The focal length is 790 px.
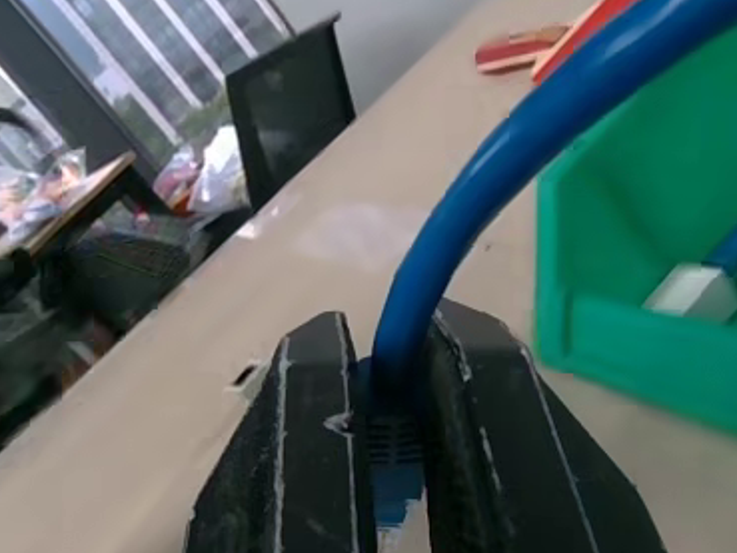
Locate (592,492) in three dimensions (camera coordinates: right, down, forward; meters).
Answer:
(0.018, 0.017, 0.066)

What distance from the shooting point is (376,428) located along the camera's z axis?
0.302ft

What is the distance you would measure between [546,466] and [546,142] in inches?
1.06

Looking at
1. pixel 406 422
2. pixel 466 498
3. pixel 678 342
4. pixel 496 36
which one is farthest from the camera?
pixel 496 36

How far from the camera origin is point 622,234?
0.872 ft

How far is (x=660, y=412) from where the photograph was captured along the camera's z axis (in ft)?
0.90

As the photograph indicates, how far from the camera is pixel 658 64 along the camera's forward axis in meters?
0.06

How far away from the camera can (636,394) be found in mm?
262

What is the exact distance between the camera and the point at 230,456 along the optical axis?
7.4 centimetres

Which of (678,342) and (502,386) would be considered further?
(678,342)

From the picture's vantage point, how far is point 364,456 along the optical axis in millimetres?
69

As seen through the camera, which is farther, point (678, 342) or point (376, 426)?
point (678, 342)

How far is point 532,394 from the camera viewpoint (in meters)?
0.08

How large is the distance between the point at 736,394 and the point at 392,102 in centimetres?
58.4

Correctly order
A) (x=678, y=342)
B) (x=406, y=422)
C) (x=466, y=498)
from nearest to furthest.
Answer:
(x=466, y=498), (x=406, y=422), (x=678, y=342)

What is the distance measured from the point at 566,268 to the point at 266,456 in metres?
0.21

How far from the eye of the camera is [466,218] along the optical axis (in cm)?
7.1

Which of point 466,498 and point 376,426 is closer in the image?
point 466,498

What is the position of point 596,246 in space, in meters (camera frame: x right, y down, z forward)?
(0.074, -0.010, 0.263)

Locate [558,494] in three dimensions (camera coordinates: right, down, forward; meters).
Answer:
(0.015, 0.017, 0.065)

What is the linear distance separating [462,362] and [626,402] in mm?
224

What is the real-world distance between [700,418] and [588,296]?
4.8cm
